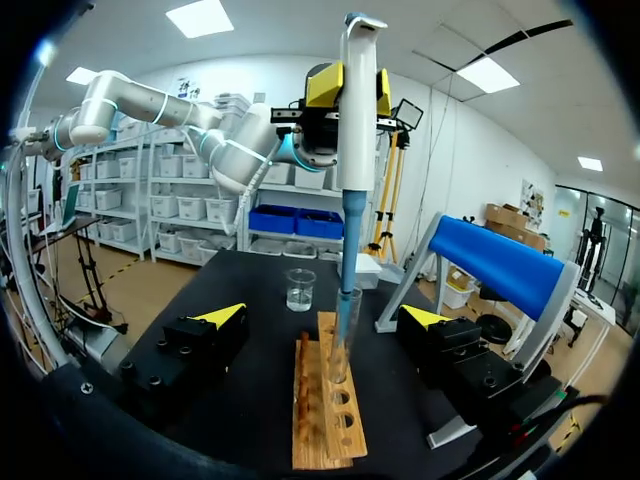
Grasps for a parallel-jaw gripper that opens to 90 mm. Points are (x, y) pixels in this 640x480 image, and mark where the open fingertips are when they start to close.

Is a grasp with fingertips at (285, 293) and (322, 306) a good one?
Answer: No

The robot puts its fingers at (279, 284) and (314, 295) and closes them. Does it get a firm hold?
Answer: Yes

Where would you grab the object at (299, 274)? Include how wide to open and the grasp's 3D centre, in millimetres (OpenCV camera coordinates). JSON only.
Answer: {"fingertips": [[280, 285], [318, 289]], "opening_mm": 87, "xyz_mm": [-55, 121, 468]}

